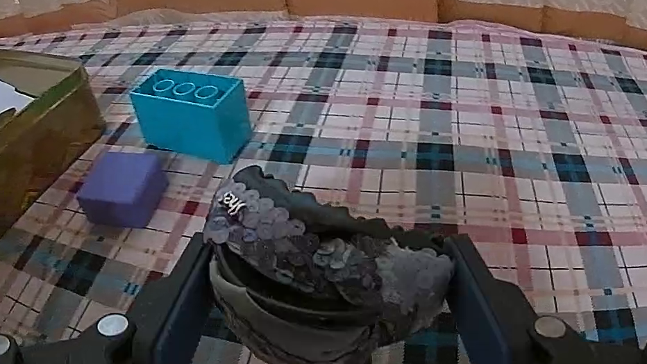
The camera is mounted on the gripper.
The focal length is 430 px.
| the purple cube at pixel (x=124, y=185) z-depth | 20.0 cm |
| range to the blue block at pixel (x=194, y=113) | 22.0 cm |
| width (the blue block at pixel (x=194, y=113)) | 4.9 cm |
